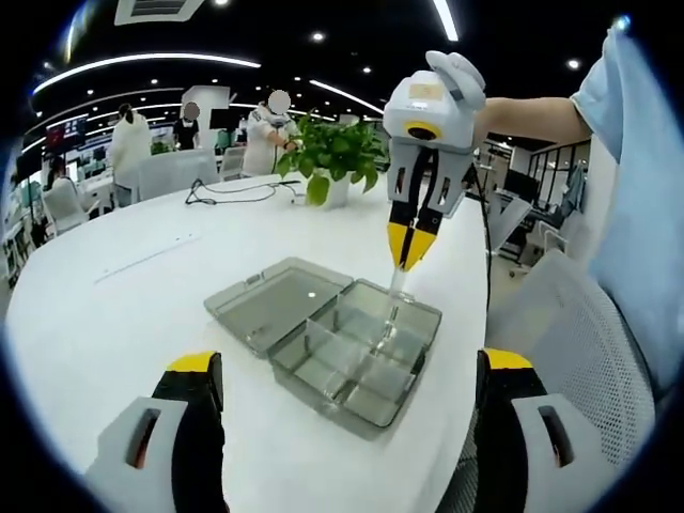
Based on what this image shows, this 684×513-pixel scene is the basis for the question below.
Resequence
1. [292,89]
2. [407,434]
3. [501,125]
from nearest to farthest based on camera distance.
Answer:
[407,434]
[501,125]
[292,89]

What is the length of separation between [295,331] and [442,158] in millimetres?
214

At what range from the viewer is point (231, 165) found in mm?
2430

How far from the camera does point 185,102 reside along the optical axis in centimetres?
316.4

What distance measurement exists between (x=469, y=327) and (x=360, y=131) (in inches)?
24.03

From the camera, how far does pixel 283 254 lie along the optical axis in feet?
1.37

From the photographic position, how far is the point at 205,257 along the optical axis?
371 mm

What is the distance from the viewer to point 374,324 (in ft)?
0.93

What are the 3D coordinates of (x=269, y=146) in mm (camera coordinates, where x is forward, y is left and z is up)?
(1548, 606, 848)

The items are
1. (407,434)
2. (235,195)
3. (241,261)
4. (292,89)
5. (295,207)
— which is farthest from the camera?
(292,89)

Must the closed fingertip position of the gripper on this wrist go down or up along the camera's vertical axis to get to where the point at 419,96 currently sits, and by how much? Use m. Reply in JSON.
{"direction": "up", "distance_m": 0.170}

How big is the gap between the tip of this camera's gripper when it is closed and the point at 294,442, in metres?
0.11

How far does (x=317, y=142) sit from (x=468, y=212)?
848 millimetres

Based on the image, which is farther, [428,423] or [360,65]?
[360,65]

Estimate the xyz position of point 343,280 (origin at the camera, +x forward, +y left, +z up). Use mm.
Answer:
(305, 5, -34)

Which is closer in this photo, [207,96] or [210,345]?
[210,345]

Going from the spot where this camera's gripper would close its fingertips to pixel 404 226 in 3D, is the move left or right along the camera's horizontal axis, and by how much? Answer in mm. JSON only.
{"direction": "right", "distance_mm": 52}

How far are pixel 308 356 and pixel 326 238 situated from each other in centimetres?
32.0

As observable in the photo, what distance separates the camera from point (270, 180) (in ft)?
3.59

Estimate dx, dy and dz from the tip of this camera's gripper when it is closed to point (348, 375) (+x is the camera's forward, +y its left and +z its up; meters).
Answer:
(0.093, 0.002, -0.065)

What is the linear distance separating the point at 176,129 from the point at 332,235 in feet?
12.55

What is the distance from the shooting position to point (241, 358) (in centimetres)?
20.5

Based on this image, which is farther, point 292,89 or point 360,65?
point 292,89

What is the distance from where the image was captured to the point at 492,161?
13.969 ft

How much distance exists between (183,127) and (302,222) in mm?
3708

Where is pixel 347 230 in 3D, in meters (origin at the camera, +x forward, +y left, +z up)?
(0.572, -0.001, 0.064)

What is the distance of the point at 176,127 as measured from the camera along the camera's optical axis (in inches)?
94.27
